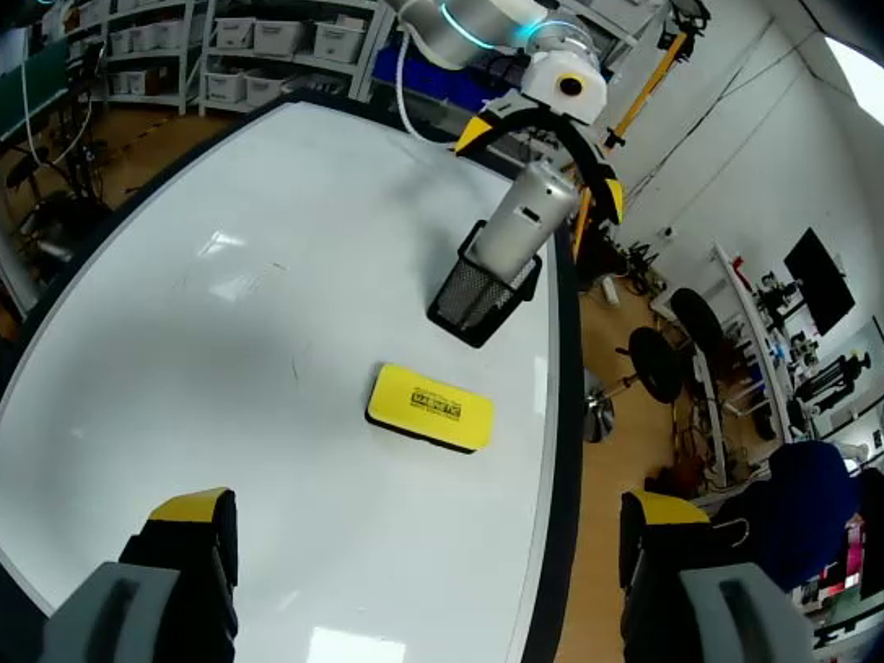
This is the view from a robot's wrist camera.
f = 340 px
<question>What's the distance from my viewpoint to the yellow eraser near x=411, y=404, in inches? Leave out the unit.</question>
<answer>11.3</answer>
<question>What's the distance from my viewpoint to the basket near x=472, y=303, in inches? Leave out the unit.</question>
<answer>12.9</answer>
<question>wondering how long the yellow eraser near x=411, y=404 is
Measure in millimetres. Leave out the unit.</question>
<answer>109</answer>
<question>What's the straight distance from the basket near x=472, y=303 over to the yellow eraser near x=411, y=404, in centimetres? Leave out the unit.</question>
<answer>11.5</answer>
